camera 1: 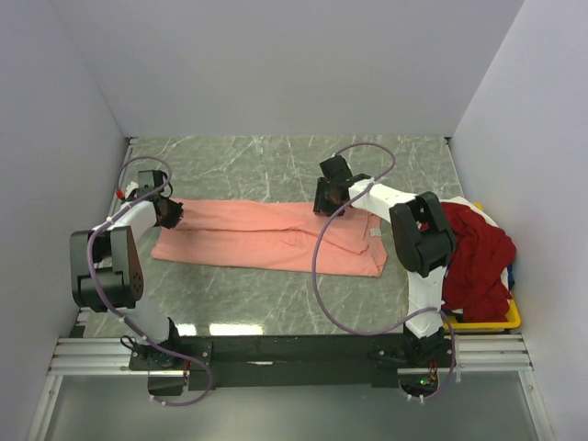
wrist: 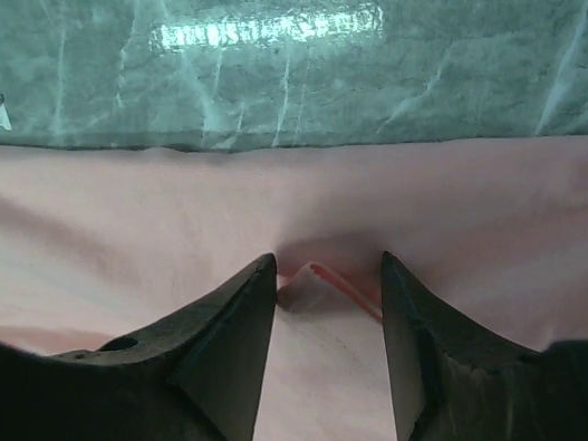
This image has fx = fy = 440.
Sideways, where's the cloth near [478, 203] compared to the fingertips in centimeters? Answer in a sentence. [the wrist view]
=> The horizontal offset in the image from the tool tip to the cloth near [478, 203] is 4.8 centimetres to the right.
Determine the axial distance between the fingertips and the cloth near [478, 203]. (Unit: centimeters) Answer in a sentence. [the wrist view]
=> Only counting the approach direction, the cloth near [478, 203] is forward of the fingertip plane by 0.8 centimetres.
